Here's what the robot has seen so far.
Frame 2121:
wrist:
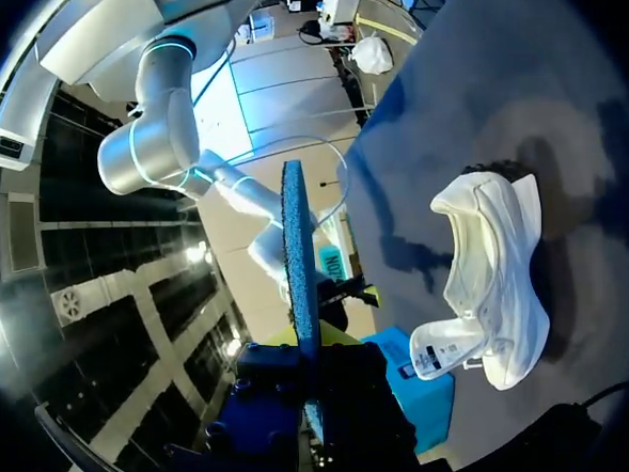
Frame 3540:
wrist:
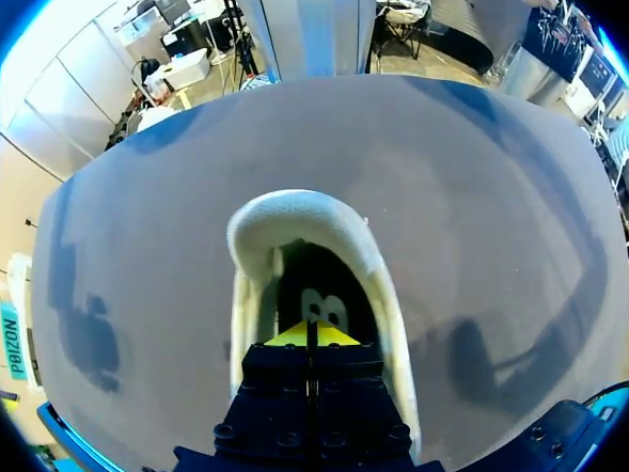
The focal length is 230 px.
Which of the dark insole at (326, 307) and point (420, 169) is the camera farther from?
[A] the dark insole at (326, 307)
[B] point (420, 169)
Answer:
[B]
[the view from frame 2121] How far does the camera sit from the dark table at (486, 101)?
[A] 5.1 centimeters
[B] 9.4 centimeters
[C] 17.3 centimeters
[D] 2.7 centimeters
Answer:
[C]
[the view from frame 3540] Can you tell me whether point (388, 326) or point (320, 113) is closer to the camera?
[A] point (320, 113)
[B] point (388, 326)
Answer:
[B]
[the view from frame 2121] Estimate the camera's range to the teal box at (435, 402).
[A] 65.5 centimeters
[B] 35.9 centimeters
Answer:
[B]
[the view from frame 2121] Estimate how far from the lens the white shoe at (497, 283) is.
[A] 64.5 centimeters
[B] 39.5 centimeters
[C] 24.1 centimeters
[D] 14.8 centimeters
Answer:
[D]
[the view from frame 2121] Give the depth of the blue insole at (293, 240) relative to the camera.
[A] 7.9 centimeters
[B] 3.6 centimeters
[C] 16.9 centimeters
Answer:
[A]
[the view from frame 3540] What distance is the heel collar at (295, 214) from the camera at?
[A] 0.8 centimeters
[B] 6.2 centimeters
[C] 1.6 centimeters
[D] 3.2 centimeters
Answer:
[B]
